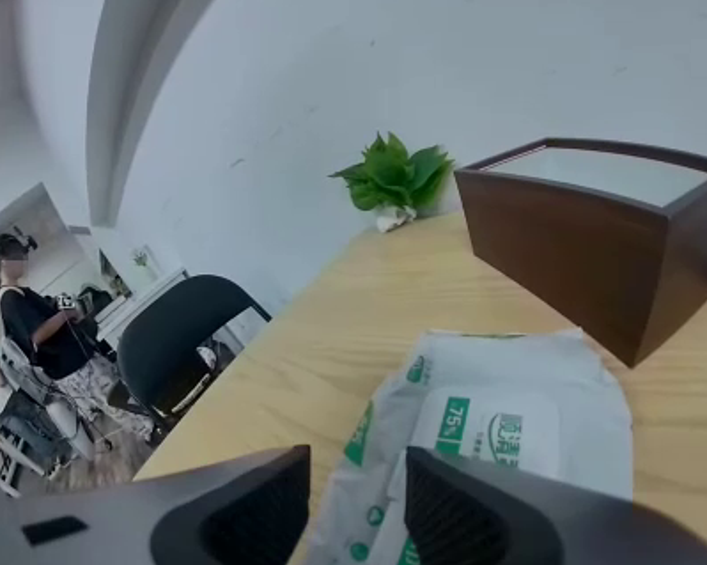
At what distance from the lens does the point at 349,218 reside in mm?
595

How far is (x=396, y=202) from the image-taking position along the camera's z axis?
17.60 inches

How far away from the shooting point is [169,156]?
83.7cm

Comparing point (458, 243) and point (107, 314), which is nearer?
point (458, 243)

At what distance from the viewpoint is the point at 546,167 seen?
25.2cm

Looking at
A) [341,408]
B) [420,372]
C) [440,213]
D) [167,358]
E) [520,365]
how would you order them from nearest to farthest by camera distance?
[520,365] → [420,372] → [341,408] → [440,213] → [167,358]

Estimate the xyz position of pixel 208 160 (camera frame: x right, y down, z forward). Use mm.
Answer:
(-436, -381, 735)

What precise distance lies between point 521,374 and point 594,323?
0.086 metres

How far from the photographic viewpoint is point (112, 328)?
1137mm

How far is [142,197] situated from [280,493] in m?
1.665

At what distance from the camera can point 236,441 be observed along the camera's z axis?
0.206 metres

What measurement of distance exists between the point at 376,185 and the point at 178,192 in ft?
3.053

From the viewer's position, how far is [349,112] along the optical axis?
0.446 metres

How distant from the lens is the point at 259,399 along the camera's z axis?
24.5cm

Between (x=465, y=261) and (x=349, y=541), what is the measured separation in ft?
0.942

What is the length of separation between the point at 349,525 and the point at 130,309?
1.669 meters

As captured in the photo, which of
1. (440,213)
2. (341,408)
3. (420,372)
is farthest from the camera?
(440,213)

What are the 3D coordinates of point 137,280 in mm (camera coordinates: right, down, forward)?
(-1928, -66, 2021)

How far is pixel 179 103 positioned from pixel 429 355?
94.0cm

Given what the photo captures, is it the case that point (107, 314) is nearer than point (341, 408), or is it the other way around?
point (341, 408)

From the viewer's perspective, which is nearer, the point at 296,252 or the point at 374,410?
the point at 374,410

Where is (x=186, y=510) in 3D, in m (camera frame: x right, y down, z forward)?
(-0.041, 0.054, 0.045)

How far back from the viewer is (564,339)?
12.3cm
